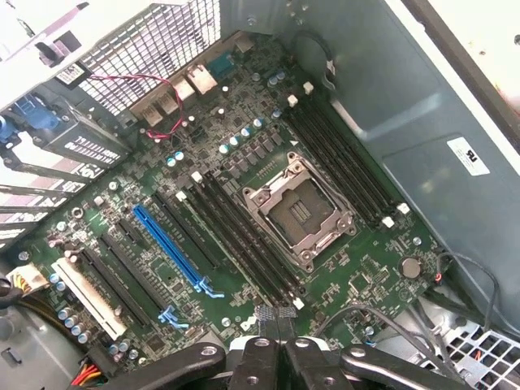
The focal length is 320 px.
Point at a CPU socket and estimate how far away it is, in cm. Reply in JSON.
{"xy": [298, 209], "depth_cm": 31.1}
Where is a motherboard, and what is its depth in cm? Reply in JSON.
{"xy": [261, 207], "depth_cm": 30.2}
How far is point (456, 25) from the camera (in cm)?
35.4
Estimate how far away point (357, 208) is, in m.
0.316
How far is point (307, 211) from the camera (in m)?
0.312
